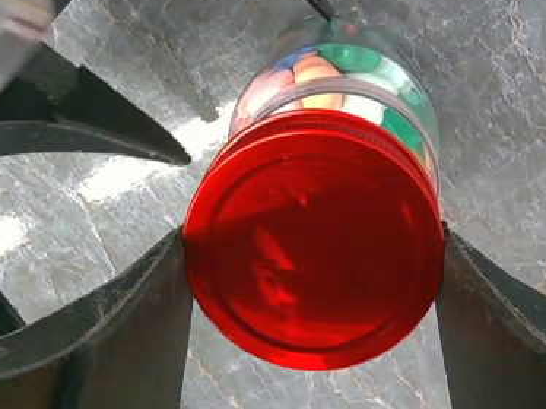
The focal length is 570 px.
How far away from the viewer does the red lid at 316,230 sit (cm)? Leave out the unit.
13.3
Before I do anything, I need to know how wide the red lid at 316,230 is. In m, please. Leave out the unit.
0.061
